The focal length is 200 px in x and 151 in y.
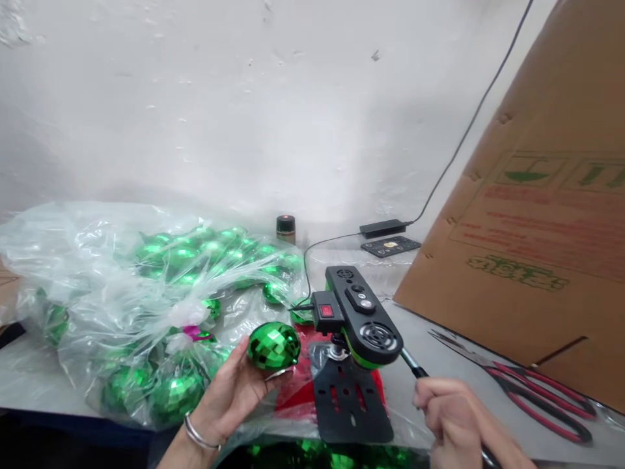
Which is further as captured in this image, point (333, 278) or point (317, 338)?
point (317, 338)

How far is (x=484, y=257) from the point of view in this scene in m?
0.393

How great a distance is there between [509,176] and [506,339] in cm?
39.1

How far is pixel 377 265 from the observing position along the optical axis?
1.732 feet

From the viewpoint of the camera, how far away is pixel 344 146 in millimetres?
645

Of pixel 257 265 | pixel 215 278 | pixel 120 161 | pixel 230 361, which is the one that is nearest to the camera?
pixel 230 361

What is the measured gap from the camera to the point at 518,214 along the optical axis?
0.343m

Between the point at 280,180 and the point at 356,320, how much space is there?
601 mm

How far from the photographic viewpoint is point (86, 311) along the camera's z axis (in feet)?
0.852

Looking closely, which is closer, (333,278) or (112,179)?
(333,278)

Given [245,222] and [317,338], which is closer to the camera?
[317,338]

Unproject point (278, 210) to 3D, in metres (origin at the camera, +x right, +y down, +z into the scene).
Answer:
(-0.130, -0.118, 0.741)

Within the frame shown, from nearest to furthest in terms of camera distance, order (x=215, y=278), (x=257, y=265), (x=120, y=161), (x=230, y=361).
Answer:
(x=230, y=361), (x=215, y=278), (x=257, y=265), (x=120, y=161)

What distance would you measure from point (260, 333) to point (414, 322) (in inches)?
15.14

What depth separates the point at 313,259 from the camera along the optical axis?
53.0cm

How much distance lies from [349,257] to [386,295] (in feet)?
0.590

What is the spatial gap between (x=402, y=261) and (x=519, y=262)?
212 mm

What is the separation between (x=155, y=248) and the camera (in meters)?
0.411

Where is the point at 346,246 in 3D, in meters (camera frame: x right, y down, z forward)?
(0.091, 0.046, 0.594)

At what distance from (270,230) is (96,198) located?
0.625 metres

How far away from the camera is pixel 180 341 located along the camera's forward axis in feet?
0.890

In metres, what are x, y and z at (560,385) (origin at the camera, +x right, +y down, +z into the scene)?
(0.413, 0.340, 0.410)

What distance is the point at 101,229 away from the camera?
32.0cm
